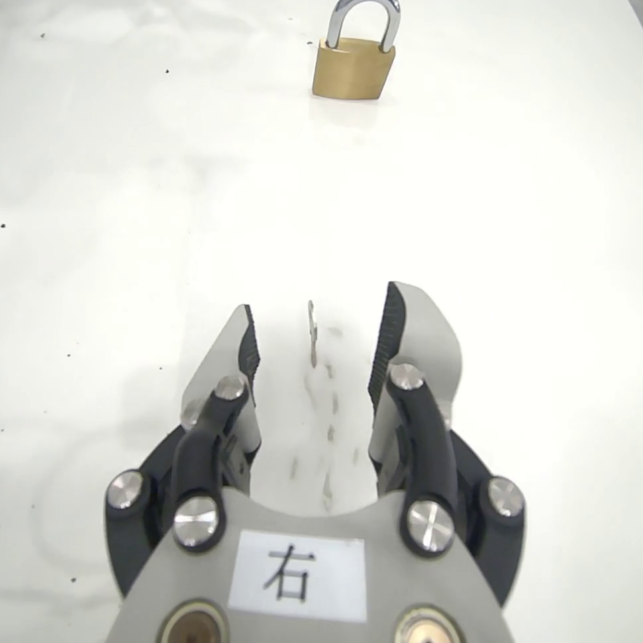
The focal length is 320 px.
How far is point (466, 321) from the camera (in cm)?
17.1
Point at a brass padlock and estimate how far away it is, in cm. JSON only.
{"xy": [351, 69], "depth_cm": 18.2}
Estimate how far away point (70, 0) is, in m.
0.21
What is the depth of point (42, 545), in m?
0.13
